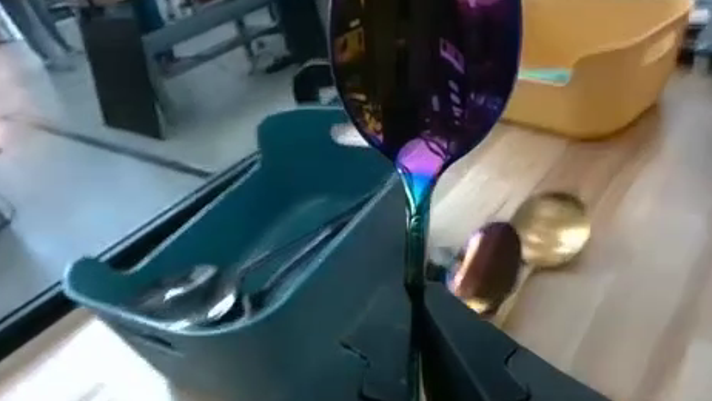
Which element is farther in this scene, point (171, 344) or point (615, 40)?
point (615, 40)

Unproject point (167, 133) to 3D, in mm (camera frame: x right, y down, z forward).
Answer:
(-1202, -425, 3237)

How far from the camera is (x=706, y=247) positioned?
281 millimetres

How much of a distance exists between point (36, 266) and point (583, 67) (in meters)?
2.458

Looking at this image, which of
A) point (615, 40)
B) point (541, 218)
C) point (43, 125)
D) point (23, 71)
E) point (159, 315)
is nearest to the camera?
point (159, 315)

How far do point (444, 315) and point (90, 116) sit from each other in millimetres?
4325

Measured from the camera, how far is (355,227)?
9.46 inches

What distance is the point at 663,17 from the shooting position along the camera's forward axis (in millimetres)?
429

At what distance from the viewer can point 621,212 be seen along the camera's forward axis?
0.324 m

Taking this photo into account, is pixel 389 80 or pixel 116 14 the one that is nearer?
pixel 389 80

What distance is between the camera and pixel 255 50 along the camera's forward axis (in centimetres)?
412.8

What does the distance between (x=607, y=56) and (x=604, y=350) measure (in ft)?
0.737

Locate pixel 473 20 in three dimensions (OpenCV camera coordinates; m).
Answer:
(0.023, -0.035, 0.097)

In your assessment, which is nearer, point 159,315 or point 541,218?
point 159,315

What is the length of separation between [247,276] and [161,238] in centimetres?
10.6

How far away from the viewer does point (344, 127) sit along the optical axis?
36.4cm

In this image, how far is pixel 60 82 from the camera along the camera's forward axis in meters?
4.563

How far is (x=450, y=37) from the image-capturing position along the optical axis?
0.099 metres

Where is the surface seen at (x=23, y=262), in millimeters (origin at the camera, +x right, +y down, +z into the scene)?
(-1485, 281, 2253)

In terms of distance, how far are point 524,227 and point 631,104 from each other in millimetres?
174

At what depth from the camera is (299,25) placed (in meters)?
3.448

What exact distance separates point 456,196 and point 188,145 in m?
2.826

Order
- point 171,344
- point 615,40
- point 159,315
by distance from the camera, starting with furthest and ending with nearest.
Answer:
point 615,40, point 159,315, point 171,344
